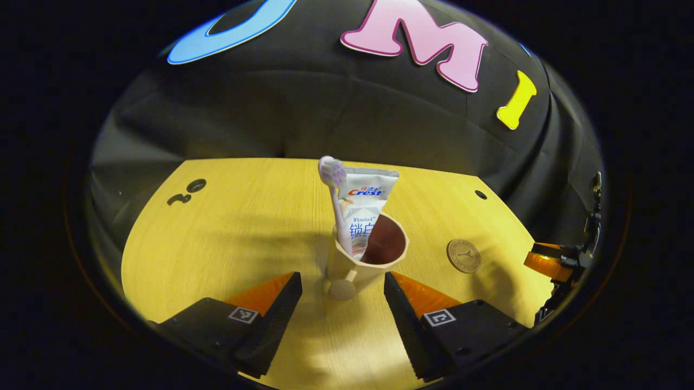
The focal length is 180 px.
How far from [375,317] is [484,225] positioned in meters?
0.376

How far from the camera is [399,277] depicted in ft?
0.423

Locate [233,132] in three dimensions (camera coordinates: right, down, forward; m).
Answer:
(-0.256, -0.172, 0.307)

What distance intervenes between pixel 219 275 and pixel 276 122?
0.335 meters

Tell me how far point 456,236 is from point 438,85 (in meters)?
0.375

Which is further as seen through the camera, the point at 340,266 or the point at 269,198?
the point at 269,198

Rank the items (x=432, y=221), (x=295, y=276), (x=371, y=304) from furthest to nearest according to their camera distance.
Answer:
1. (x=432, y=221)
2. (x=371, y=304)
3. (x=295, y=276)

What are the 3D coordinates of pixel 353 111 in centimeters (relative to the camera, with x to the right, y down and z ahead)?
(1.4, -20.8, 32.0)

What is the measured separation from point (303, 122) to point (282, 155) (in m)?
0.120

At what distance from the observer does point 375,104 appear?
309 millimetres

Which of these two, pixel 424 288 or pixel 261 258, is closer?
pixel 424 288

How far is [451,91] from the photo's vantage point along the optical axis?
274 mm

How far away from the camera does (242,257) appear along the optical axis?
19.5cm

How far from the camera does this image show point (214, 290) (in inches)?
5.57

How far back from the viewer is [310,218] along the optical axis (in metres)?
0.281

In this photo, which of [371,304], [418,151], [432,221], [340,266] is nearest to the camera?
[340,266]

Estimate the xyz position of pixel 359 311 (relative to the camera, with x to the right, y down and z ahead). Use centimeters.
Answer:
(1.6, 15.1, 16.7)

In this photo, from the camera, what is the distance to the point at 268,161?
1.323 feet

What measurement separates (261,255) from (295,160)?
0.294 meters

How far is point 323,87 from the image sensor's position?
261 mm

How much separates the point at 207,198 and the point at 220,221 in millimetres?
85

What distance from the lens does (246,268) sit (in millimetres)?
184
